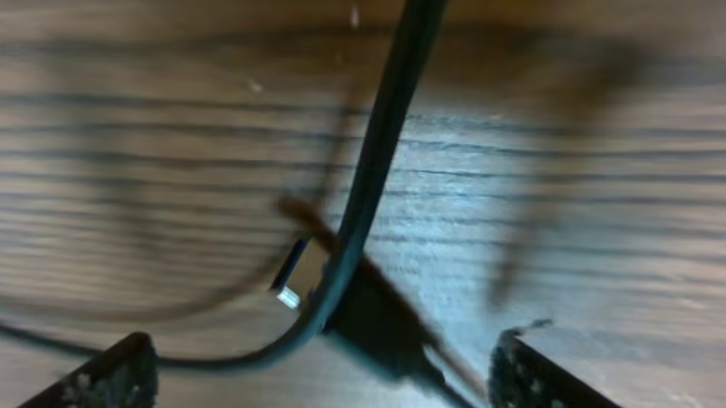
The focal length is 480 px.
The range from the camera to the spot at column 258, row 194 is 8.9 centimetres.
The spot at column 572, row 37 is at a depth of 6.5 centimetres.
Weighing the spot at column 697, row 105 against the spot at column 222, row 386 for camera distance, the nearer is the spot at column 697, row 105.
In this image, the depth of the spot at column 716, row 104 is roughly 6.9 centimetres.
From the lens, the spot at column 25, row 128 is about 8.5 centimetres away.
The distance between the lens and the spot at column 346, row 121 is 7.7 centimetres.
